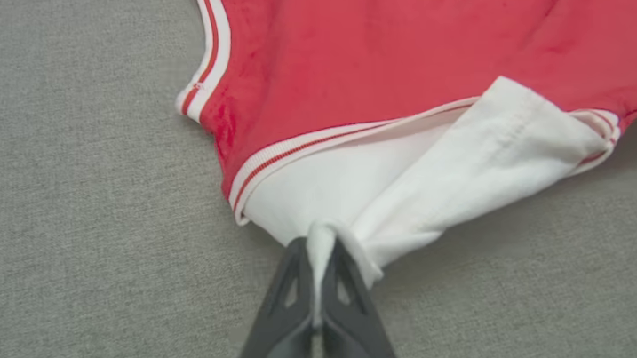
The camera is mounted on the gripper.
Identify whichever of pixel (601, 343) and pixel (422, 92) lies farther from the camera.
Pixel (422, 92) is the more distant one.

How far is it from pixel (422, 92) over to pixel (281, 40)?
It's about 3.2 inches.

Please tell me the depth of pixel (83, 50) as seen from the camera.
I'd estimate 9.6 inches.

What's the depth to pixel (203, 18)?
Around 10.8 inches.

